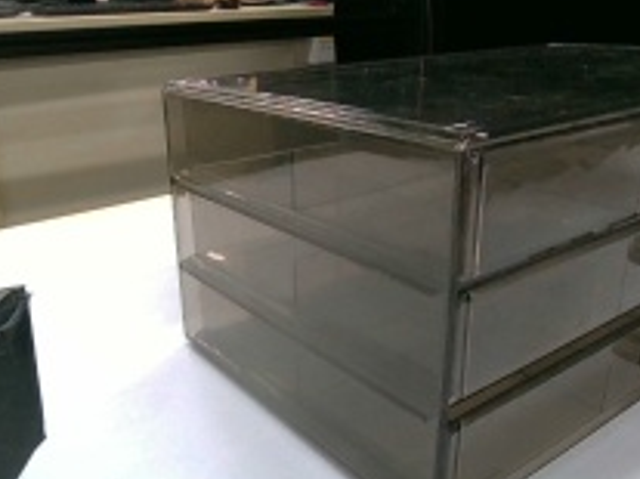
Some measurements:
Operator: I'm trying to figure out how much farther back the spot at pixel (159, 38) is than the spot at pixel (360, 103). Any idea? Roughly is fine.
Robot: I'd say 41 in.
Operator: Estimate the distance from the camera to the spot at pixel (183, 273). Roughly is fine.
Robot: 10 in.
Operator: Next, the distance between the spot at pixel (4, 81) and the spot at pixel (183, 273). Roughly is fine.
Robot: Just about 40 in.
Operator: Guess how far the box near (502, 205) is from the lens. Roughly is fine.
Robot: It's 6 in away.
